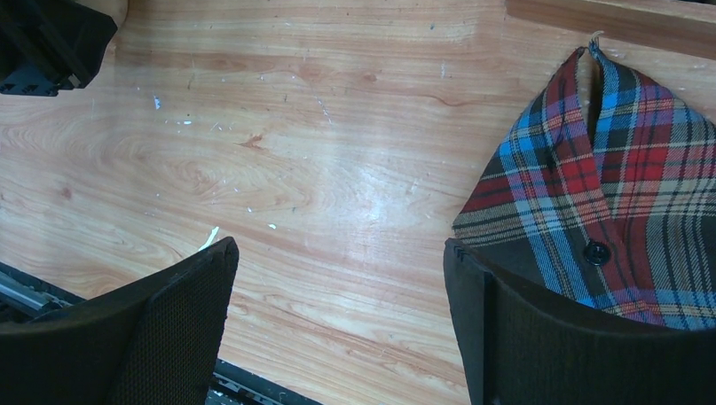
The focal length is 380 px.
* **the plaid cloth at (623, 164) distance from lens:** 20.2 cm
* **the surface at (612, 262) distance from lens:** 21.1 cm
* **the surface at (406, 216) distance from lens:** 26.8 cm
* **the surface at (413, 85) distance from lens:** 25.6 cm
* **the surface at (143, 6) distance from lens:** 34.5 cm
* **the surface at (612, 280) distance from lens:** 20.9 cm
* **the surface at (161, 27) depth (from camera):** 33.9 cm
